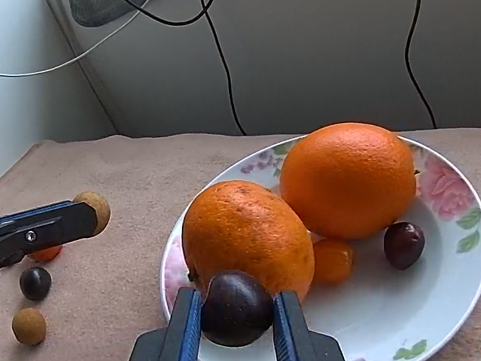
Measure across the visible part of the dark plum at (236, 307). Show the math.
True size ≈ 2.3 cm
Edge pixels: (236, 271), (236, 346)
Size in the image = 346 - 271 = 75 px
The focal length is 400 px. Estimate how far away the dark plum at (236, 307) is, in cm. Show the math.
Depth = focal length · true size / size in the image = 400 · 2.3 / 75 = 12.3 cm
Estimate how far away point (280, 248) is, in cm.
16.1
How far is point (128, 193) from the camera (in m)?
0.34
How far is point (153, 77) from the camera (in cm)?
53.5
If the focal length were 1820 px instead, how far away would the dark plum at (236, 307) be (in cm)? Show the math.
Depth = focal length · true size / size in the image = 1820 · 2.3 / 75 = 55.8 cm
